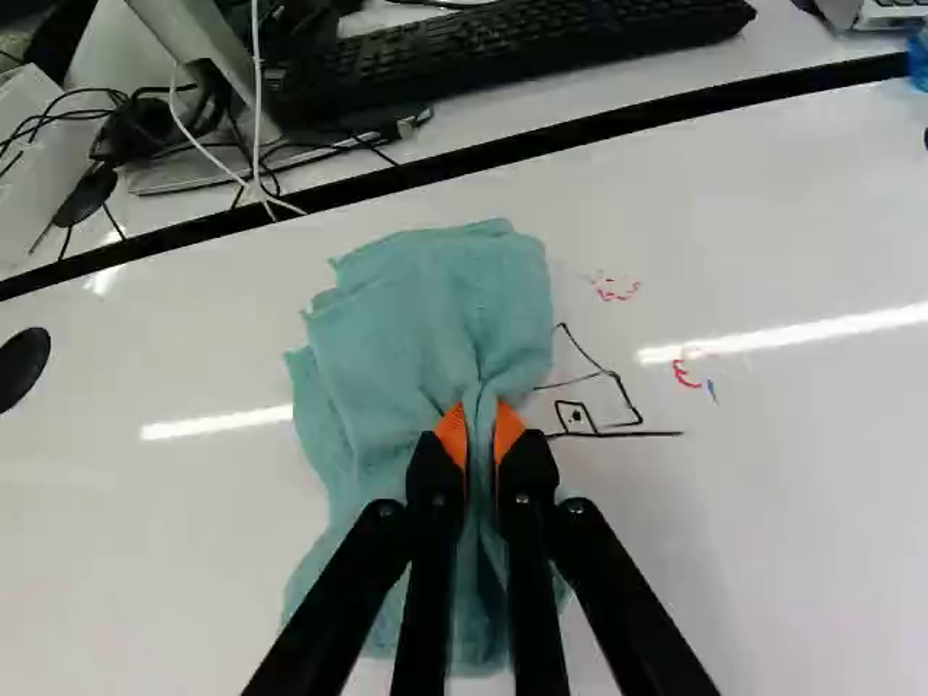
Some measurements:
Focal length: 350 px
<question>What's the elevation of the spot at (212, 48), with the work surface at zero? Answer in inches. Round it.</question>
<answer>4 inches</answer>
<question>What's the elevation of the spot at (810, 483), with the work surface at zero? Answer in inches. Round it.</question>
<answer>0 inches</answer>
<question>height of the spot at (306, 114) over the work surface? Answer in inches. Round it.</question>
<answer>1 inch</answer>
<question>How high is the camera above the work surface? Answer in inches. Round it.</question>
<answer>8 inches</answer>
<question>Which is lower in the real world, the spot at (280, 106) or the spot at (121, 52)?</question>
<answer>The spot at (280, 106)</answer>
